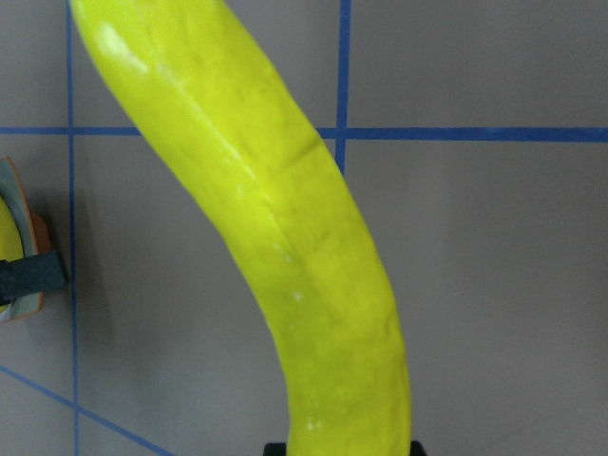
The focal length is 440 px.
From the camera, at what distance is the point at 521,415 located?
336 mm

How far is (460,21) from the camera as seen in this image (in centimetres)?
33.3

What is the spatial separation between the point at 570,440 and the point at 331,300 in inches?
12.10

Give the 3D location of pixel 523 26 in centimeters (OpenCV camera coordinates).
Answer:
(15.7, -14.3, 31.2)

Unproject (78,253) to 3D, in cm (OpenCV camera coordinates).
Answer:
(-31.1, 3.7, 60.3)

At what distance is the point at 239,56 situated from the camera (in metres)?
0.109

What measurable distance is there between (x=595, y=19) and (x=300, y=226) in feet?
0.988

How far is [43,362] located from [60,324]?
88 mm

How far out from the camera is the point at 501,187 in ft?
1.080

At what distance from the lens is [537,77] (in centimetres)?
31.1

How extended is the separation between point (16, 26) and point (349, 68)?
0.540 metres

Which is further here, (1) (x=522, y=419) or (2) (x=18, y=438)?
(2) (x=18, y=438)

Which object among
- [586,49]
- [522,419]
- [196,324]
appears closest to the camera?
[586,49]

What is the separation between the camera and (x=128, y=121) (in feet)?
1.736

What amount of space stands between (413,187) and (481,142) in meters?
0.061

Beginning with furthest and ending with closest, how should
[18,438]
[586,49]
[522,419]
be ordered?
[18,438] > [522,419] > [586,49]

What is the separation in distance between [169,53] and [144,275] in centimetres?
47.9

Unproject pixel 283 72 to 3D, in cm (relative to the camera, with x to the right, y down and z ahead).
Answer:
(-2.0, -14.6, 41.5)

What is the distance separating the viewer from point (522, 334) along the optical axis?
0.331 metres

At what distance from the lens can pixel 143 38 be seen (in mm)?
100

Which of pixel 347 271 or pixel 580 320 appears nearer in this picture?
pixel 347 271

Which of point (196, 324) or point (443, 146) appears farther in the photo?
point (196, 324)

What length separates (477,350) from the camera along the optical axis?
13.70 inches
